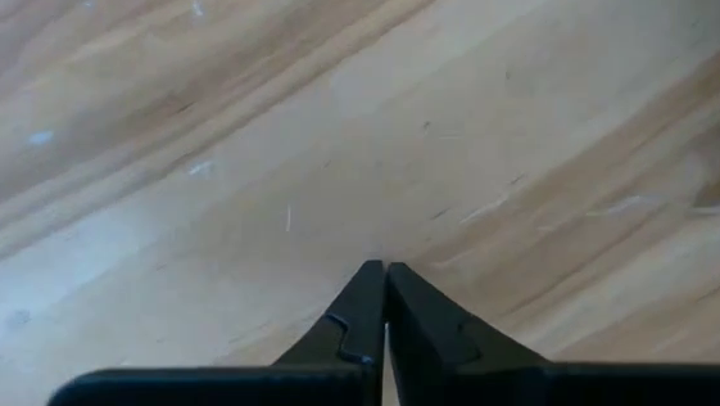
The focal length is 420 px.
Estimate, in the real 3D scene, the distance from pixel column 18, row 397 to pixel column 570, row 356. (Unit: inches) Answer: 6.5
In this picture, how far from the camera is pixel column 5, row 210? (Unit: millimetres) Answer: 103
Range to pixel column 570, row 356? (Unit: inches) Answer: 4.8
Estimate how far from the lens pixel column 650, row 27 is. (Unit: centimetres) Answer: 9.4
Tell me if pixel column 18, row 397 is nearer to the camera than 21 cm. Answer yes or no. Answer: Yes.
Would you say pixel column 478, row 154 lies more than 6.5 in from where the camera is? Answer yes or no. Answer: No.
